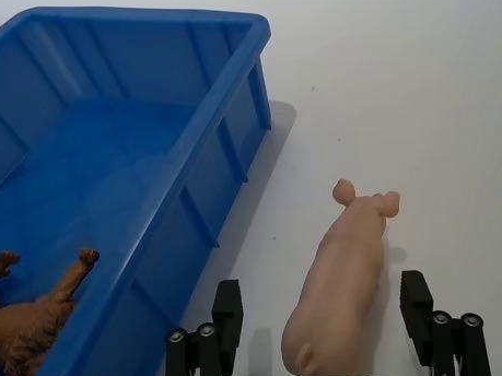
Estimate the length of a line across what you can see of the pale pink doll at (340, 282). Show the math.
True size ≈ 2.8 cm
Edges: (306, 274), (376, 291)
Apparent size = √((376 − 306)² + (291 − 274)²) = 72 px
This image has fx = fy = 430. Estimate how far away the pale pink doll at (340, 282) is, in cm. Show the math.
Depth = focal length × true size ÷ apparent size = 430 × 2.8 ÷ 72 = 16.7 cm
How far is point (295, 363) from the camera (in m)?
0.15
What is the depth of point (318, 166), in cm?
26.7
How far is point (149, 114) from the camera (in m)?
0.31
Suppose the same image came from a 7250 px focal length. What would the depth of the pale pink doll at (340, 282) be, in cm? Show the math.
Depth = focal length × true size ÷ apparent size = 7250 × 2.8 ÷ 72 = 281.9 cm
